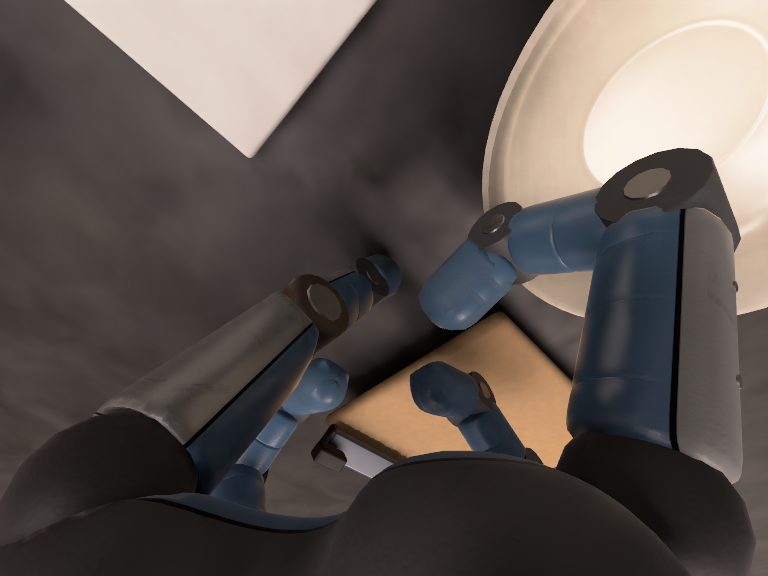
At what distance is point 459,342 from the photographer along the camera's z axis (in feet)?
0.595

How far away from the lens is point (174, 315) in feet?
0.658

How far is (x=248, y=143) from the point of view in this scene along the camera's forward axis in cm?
13.7

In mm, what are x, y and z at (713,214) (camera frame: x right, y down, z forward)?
(63, -14, 65)

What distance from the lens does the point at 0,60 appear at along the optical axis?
12.6 cm

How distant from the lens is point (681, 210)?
6.6 centimetres

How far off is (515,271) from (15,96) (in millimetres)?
199

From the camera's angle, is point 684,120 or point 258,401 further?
point 684,120

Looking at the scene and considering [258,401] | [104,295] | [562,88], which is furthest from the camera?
[104,295]

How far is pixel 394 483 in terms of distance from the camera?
0.034 m

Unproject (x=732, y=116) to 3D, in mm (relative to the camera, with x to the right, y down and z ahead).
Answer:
(126, -62, 123)

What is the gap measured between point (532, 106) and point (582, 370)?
3.97 inches

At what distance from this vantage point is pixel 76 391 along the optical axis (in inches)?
9.61

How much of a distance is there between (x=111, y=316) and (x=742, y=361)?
1.303 ft

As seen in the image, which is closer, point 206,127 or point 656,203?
point 656,203

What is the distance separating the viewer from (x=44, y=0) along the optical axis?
0.116 m

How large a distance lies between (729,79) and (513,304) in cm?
12.1

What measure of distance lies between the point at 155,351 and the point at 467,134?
22.3cm

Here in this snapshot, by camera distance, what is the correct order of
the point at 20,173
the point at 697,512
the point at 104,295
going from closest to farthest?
1. the point at 697,512
2. the point at 20,173
3. the point at 104,295

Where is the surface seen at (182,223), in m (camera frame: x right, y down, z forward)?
(-0.098, -0.031, 0.165)

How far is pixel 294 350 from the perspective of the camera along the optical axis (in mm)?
81

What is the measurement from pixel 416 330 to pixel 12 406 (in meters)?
0.308

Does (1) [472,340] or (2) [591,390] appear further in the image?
(1) [472,340]
